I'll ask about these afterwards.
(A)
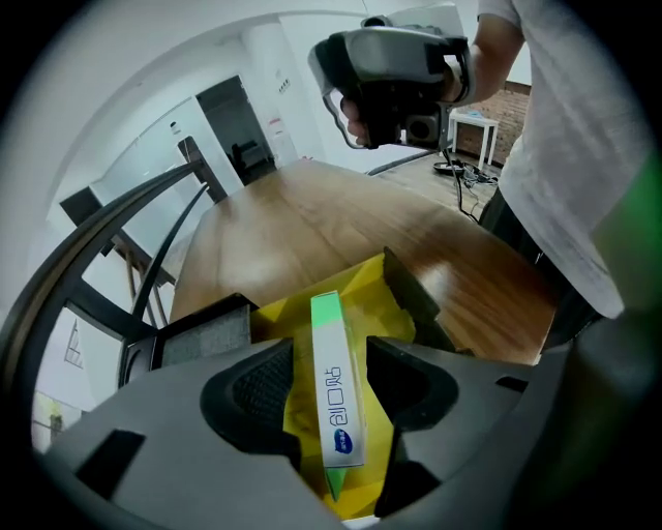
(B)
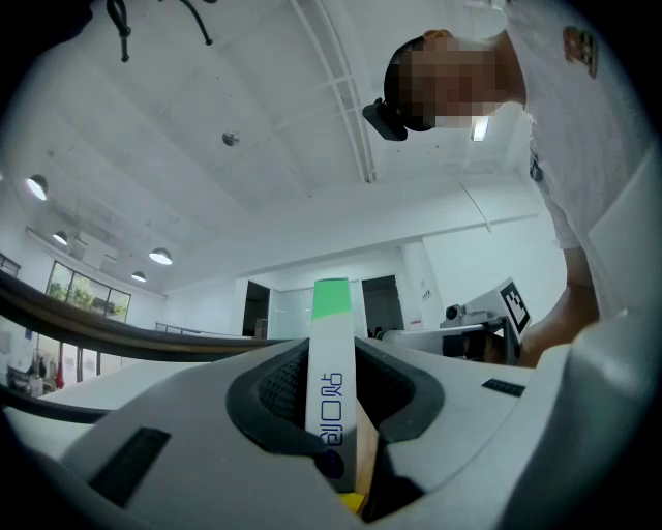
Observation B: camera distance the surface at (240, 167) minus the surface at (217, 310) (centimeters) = -72.7
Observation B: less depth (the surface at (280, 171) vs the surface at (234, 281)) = surface at (280, 171)
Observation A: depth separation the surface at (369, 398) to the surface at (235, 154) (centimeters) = 278.6
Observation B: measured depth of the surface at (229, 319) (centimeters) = 296.7
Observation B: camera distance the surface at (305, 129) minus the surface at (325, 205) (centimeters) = -86.2
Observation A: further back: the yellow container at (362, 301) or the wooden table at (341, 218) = wooden table
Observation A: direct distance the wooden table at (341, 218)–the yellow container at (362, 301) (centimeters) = 16.6
